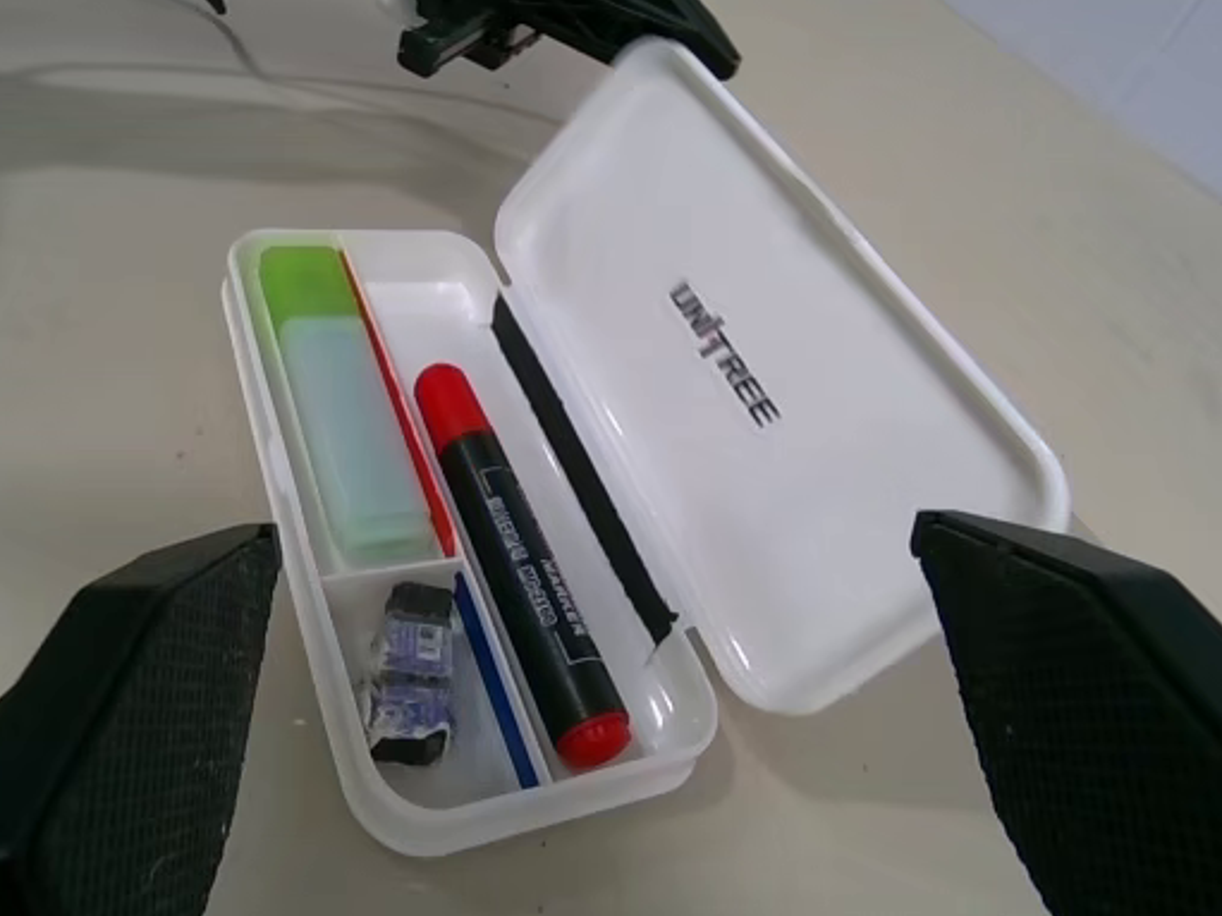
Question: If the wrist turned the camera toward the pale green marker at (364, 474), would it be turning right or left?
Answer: left

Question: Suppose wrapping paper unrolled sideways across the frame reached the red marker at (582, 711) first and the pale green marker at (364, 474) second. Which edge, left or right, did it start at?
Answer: right

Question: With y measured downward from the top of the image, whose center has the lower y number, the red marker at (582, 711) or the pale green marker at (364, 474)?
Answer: the pale green marker

